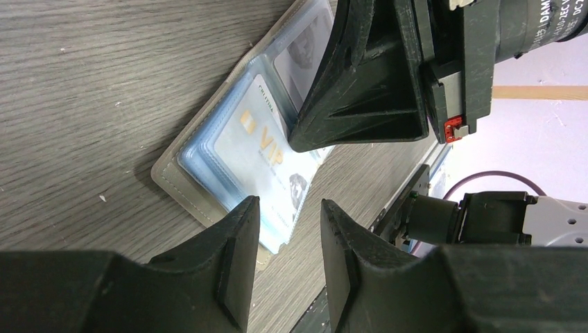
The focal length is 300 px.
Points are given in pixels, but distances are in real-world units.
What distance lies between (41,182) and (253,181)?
0.09 meters

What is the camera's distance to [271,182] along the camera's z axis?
17.2 cm

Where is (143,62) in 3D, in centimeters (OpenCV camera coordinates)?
(-6.0, -4.2, 11.9)

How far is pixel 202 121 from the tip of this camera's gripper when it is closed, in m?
0.06

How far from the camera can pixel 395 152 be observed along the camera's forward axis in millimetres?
368

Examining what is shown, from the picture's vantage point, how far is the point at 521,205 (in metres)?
0.32

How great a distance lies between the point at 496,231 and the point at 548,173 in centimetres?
36.9

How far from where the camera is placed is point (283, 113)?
0.17 metres

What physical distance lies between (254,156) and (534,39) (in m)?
0.13

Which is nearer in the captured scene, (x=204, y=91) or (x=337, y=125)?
(x=204, y=91)

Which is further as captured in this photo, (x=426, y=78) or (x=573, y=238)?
(x=573, y=238)

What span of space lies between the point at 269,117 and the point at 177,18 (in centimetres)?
6.4

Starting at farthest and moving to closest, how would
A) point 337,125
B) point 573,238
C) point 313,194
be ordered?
point 573,238, point 313,194, point 337,125

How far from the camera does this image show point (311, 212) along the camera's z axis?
23.8 centimetres

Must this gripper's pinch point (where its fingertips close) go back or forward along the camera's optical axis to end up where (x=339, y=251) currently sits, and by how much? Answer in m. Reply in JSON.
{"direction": "back", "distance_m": 0.063}

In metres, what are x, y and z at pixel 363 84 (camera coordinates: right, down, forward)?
(0.034, -0.041, 0.146)

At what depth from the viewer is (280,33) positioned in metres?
0.17

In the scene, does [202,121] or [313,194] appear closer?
[202,121]

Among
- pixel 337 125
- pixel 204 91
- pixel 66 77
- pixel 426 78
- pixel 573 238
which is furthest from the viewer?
pixel 573 238

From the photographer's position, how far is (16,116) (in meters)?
0.09

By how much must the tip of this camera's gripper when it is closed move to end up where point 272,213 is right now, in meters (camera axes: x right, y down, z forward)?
(-0.010, 0.008, 0.027)

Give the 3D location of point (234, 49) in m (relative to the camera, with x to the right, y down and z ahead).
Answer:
(-0.030, -0.061, 0.154)

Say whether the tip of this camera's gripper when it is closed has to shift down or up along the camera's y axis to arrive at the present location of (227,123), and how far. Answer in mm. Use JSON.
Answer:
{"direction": "up", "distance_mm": 39}

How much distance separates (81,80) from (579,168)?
0.73m

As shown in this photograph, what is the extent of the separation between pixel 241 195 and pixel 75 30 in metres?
0.09

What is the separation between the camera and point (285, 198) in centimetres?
18.5

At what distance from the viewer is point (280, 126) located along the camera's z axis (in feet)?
0.57
